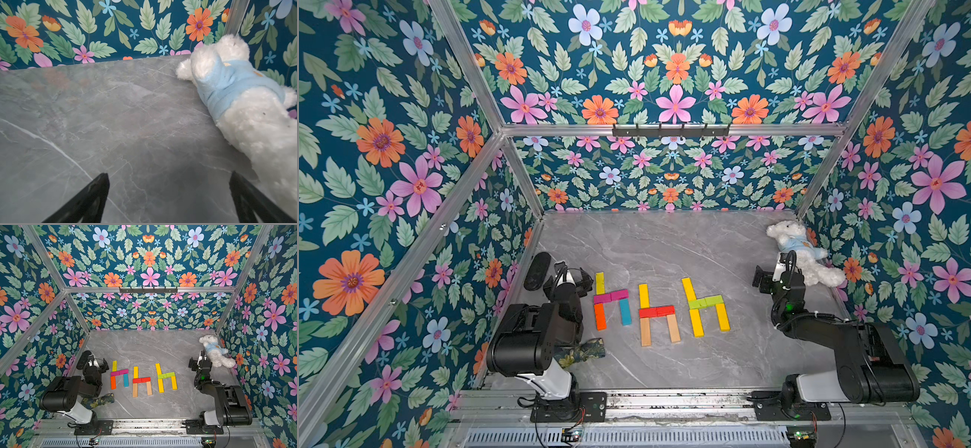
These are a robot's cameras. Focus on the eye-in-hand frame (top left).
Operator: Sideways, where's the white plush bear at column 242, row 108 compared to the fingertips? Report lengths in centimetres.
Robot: right 9.3 centimetres
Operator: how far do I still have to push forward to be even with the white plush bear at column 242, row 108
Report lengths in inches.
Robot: about 2.9 inches
